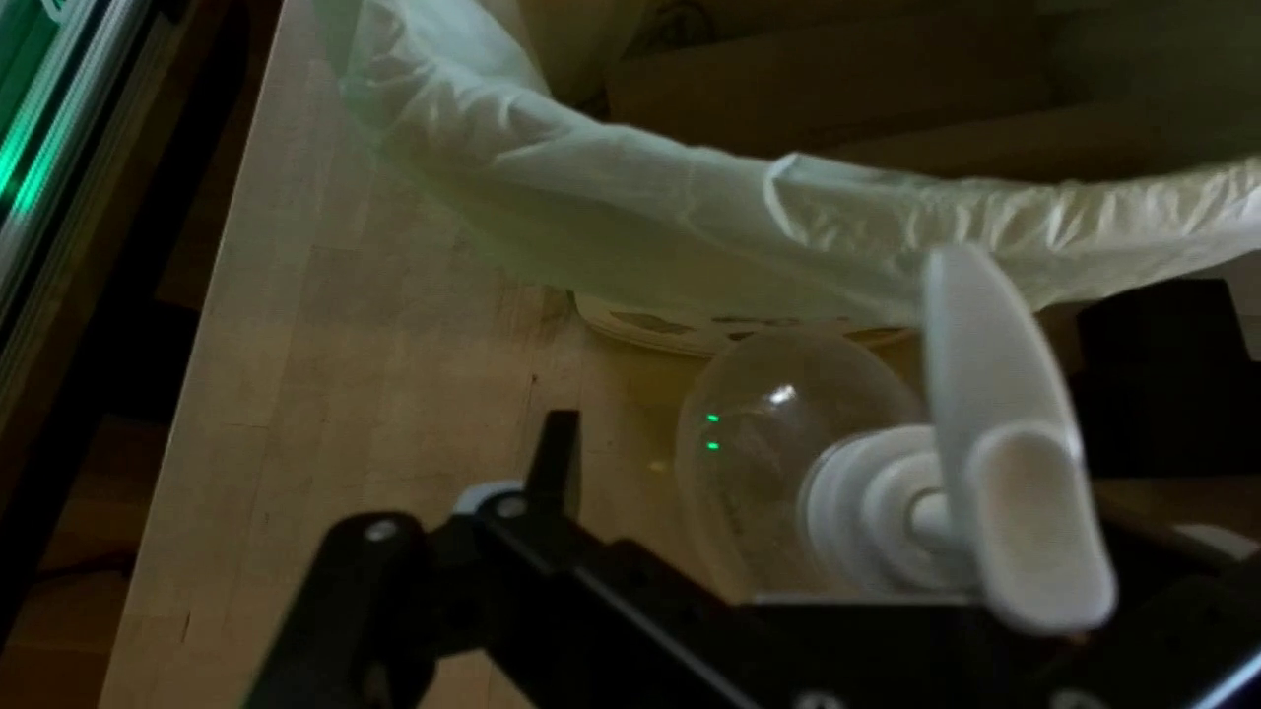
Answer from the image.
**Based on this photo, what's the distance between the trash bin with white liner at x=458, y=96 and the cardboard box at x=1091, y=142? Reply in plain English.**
As the crow flies, the trash bin with white liner at x=458, y=96 to the cardboard box at x=1091, y=142 is 19.0 centimetres.

